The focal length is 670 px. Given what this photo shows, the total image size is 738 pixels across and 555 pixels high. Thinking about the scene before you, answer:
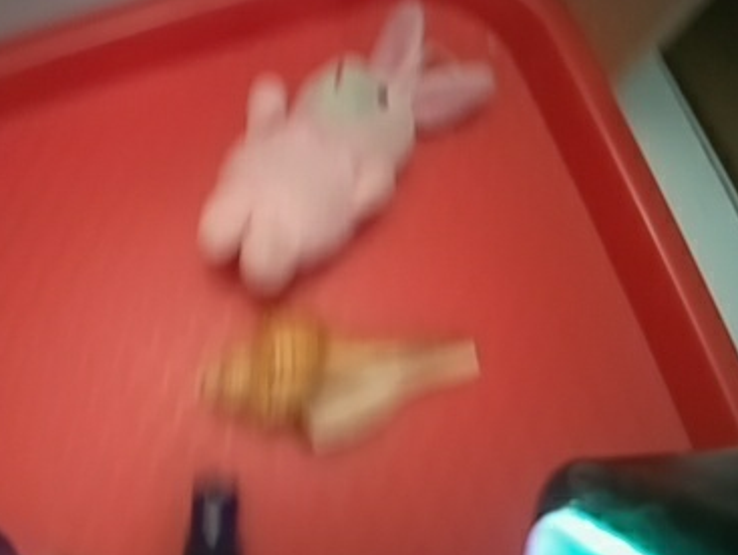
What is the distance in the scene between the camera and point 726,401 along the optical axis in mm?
191

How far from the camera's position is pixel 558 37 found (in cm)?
21.8

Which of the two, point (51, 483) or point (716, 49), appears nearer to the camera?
point (51, 483)

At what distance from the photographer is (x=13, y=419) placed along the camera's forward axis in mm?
173

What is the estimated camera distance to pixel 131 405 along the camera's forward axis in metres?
0.18

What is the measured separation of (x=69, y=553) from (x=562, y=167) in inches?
7.33

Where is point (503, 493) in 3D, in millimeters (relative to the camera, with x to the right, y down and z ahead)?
(38, 61, 187)

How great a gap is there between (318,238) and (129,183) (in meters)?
0.06

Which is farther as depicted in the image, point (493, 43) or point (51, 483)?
point (493, 43)

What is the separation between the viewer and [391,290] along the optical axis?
7.81 inches

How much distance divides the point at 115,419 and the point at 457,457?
0.10 metres

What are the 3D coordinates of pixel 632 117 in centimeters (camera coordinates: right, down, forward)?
(8.9, -5.4, 23.5)

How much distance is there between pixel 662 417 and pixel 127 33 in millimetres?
198

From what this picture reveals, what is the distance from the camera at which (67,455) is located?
17.2 centimetres

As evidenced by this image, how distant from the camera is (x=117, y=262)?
189 millimetres

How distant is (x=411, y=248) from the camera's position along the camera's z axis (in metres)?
0.20

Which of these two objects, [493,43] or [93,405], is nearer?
[93,405]

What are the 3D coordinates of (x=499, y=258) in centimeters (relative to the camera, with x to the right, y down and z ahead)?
(4.0, -0.6, 20.7)

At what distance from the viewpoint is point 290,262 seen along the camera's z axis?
6.90 inches

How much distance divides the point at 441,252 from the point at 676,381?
79 millimetres

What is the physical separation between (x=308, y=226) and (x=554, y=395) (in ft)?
0.29
